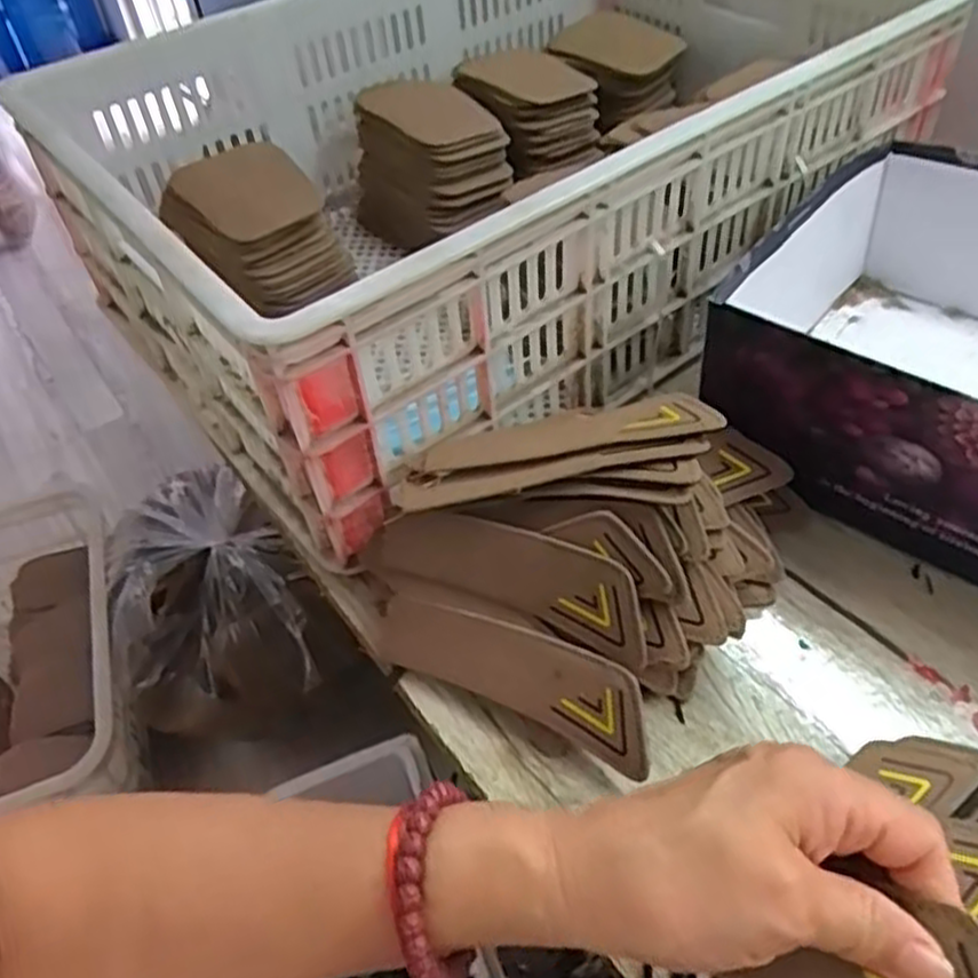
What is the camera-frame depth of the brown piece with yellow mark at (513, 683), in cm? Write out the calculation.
Opposite edges: (385, 605), (646, 733)
Real span across the line of sight ≈ 14.7 cm
Span in the image = √((646 - 385)² + (733 - 605)²) = 291 px
Focal length ≈ 850 px
Distance = focal length × real span / span in the image = 850 × 14.7 / 291 = 42.9 cm
